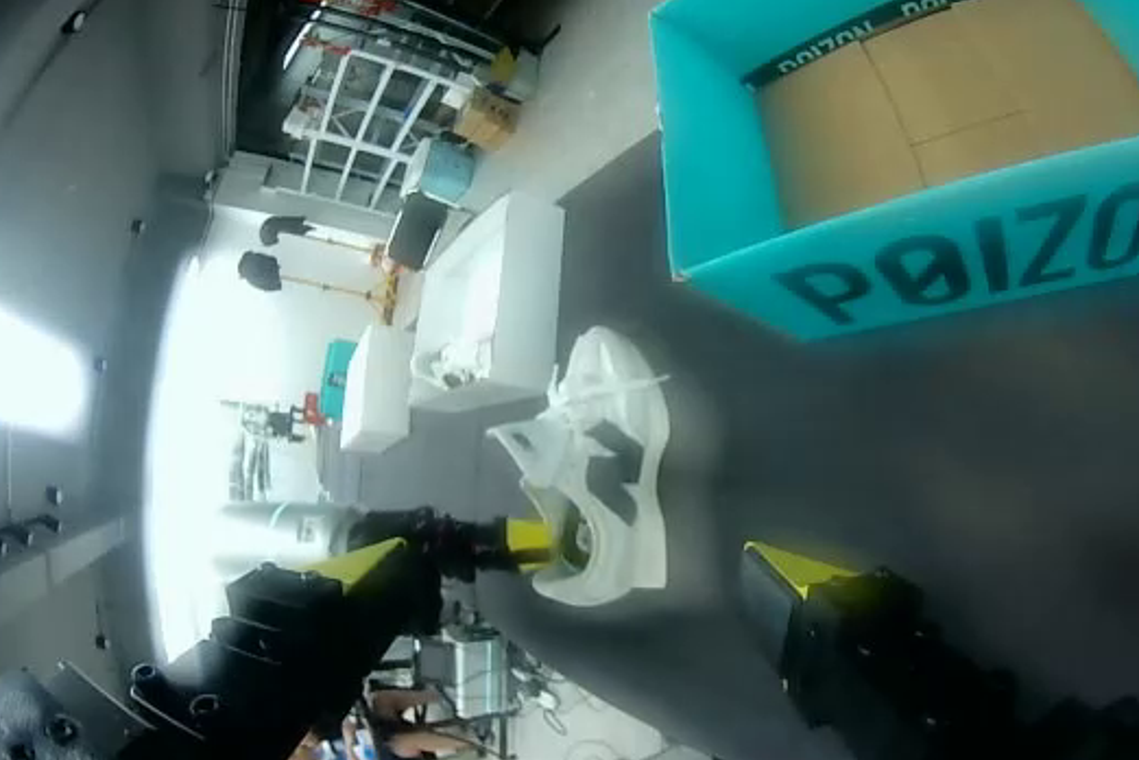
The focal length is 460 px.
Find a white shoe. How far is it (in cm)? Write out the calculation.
Location: (588, 455)
Opposite edges: (565, 370), (630, 588)
Size in the image = √((630 − 565)² + (588 − 370)²) = 227 px
True size ≈ 22.7 cm
Distance from the camera = focal length × true size ÷ size in the image = 460 × 22.7 ÷ 227 = 46.0 cm
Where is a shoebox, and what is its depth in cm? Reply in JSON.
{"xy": [487, 121], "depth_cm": 286.6}
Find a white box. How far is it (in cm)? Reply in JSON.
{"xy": [472, 280], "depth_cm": 88.7}
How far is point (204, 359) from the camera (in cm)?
333.3
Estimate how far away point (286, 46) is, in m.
3.28
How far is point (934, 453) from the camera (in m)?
0.24
